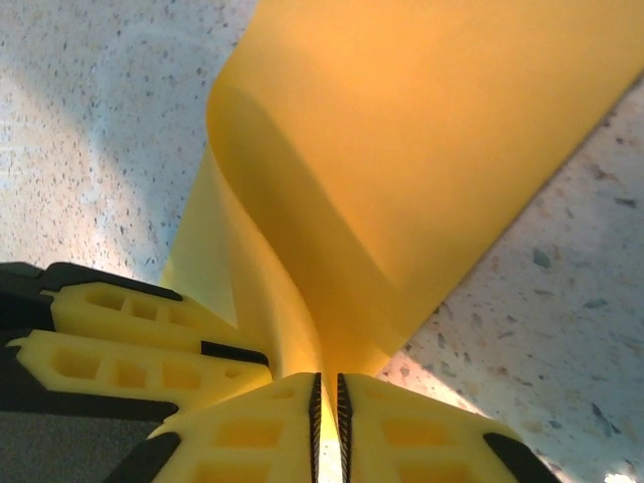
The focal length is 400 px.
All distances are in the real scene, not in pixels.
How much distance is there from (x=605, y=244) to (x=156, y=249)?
160mm

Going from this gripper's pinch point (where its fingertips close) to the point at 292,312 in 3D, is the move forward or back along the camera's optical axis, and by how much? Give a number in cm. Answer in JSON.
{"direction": "forward", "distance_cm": 2.9}

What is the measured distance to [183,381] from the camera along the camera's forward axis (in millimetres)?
100

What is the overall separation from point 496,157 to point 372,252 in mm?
38

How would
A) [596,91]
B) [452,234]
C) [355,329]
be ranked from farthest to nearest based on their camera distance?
1. [355,329]
2. [452,234]
3. [596,91]

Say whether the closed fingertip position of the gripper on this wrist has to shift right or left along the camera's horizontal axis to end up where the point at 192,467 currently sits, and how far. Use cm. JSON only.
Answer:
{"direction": "left", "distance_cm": 2.0}

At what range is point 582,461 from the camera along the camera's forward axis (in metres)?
0.082

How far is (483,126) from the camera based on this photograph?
0.274 feet

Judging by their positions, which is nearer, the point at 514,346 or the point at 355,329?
the point at 514,346

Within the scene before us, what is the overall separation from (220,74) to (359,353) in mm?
99

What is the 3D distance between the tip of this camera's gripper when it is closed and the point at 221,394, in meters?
0.027

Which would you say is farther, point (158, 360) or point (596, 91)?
point (158, 360)

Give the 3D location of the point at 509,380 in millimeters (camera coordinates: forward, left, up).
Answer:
(89, -42, -31)

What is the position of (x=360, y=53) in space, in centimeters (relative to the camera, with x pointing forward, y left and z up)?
(9.8, -0.9, 4.8)

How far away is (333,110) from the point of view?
0.106 metres

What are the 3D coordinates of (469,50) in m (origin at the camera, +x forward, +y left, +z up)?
(0.083, -0.031, 0.041)

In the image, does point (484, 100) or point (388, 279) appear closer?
point (484, 100)

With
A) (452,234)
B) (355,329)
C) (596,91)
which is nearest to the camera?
(596,91)

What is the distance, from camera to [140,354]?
0.098 m

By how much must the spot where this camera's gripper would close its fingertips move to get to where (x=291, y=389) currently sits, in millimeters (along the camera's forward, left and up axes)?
(-14, 8, 6)

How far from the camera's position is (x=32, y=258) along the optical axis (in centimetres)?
27.6

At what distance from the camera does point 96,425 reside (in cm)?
7.6

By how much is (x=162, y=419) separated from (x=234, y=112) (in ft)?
0.304

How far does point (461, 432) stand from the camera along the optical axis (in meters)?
0.062

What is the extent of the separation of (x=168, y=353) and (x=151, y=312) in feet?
0.077

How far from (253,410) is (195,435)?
0.45 inches

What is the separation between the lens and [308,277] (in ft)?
0.392
